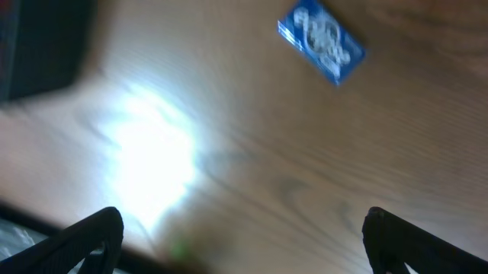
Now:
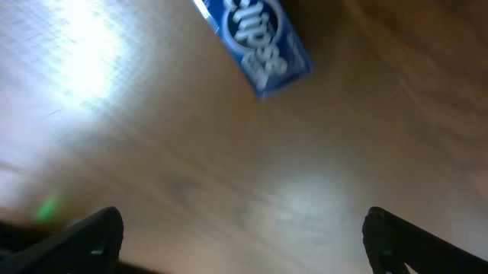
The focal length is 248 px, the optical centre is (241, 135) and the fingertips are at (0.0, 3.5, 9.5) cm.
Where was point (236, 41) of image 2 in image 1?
[314, 50]
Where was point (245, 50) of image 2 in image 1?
[320, 54]
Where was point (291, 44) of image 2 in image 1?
[348, 41]
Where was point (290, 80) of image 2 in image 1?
[354, 65]
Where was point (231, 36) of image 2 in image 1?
[311, 48]
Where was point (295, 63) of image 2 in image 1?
[354, 53]
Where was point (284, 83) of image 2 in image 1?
[350, 69]
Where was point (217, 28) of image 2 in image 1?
[300, 46]
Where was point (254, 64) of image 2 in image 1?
[328, 61]
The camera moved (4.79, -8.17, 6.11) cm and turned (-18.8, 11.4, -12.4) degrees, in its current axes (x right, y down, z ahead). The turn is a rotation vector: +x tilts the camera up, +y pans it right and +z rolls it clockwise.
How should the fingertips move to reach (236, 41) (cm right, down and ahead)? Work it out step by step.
In image 1: (314, 50)
Lens distortion: small
With the camera's turn undone = (314, 50) rotated by (18.8, -11.4, 12.4) degrees = (298, -33)
Parallax in y = -33 − 41 = -74 px
Pixels from centre = -33 − 135 = -168 px
Depth = (focal length × move down − pixels from centre × move ahead) ÷ parallax = (248 × (-8.17) − (-168) × 6.11) ÷ (-74) = (-2026.16 − (-1026.48)) ÷ (-74) = -999.68 ÷ (-74) = 13.5 cm
Right of the camera = (x − centre x) × depth ÷ focal length = (236 − 241) × 13.5 ÷ 248 = -0.3 cm
Down from the camera = (y − centre y) × depth ÷ focal length = (41 − 135) × 13.5 ÷ 248 = -5.1 cm
From the fingertips = (right, down, depth) − fingertips = (-0.3, -5.1, 13.5) − (0.0, 3.5, 9.5) = (-0.3, -8.6, 4.0) cm
Would closing now pinch that exact spot? no
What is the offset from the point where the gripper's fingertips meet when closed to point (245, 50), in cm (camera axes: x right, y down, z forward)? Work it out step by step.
In image 1: (320, 54)
Lens distortion: small
With the camera's turn undone = (320, 54) rotated by (18.8, -11.4, 12.4) degrees = (303, -25)
Parallax in y = -25 − 50 = -75 px
Pixels from centre = -25 − 135 = -160 px
Depth = (focal length × move down − pixels from centre × move ahead) ÷ parallax = (248 × (-8.17) − (-160) × 6.11) ÷ (-75) = (-2026.16 − (-977.6)) ÷ (-75) = -1048.56 ÷ (-75) = 14.0 cm
Right of the camera = (x − centre x) × depth ÷ focal length = (245 − 241) × 14.0 ÷ 248 = 0.2 cm
Down from the camera = (y − centre y) × depth ÷ focal length = (50 − 135) × 14.0 ÷ 248 = -4.8 cm
From the fingertips = (right, down, depth) − fingertips = (0.2, -4.8, 14.0) − (0.0, 3.5, 9.5) = (0.2, -8.3, 4.5) cm
Would closing now pinch that exact spot? no
